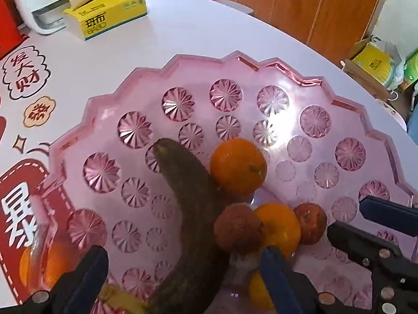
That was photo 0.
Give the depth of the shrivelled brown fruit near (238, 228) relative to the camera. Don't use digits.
Thirteen centimetres.
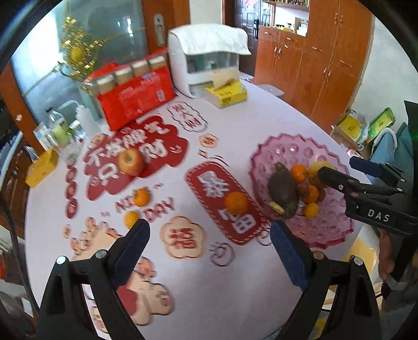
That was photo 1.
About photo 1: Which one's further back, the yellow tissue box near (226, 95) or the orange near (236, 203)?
The yellow tissue box.
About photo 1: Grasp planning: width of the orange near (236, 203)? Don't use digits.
Five centimetres.
